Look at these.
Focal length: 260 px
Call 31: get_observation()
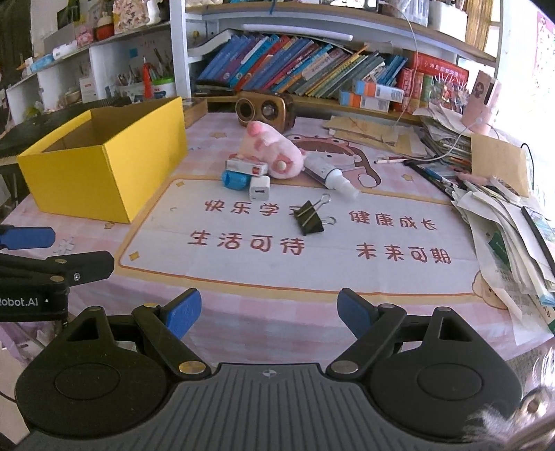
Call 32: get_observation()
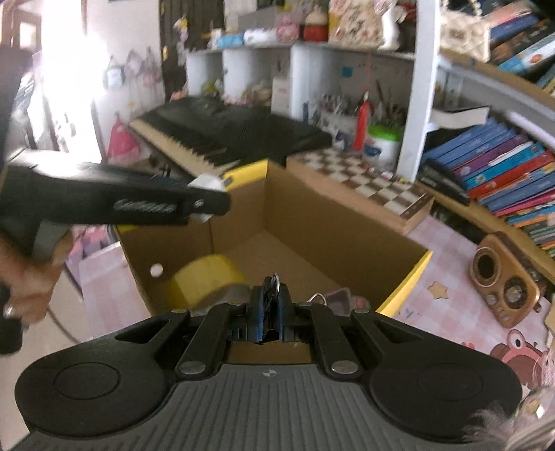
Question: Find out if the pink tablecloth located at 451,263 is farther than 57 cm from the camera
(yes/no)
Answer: No

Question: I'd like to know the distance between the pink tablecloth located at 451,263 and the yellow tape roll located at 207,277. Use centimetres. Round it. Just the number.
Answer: 37

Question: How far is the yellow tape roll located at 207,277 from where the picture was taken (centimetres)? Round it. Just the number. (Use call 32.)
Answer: 23

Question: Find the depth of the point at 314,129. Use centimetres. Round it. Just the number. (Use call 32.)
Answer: 63

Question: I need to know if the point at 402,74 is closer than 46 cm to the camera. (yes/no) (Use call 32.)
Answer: No

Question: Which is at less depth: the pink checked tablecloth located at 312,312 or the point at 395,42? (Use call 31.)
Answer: pink checked tablecloth located at 312,312

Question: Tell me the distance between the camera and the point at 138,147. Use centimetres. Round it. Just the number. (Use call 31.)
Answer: 31

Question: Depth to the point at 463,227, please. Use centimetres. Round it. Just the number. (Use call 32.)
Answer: 43

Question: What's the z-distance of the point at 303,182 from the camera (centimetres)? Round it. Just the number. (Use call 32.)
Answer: 30

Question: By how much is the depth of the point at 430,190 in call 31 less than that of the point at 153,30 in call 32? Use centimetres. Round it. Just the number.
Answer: 127

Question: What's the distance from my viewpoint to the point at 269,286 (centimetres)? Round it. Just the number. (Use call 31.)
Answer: 25

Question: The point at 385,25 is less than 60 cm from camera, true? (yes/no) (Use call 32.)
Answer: Yes

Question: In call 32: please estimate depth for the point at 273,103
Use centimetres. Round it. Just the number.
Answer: 82

